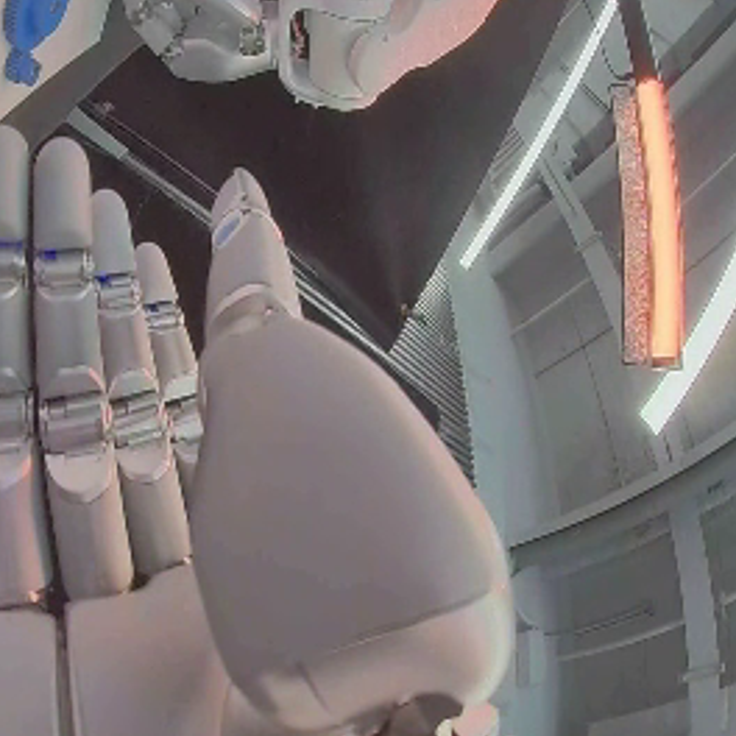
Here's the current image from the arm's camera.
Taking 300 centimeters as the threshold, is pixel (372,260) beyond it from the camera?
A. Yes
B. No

B

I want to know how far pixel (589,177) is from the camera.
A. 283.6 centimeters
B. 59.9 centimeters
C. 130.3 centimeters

A

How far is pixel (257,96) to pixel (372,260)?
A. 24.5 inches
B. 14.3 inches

A

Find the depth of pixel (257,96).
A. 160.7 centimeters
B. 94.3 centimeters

B

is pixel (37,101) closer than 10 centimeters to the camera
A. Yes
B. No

B

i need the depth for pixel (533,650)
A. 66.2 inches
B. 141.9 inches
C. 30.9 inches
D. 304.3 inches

A

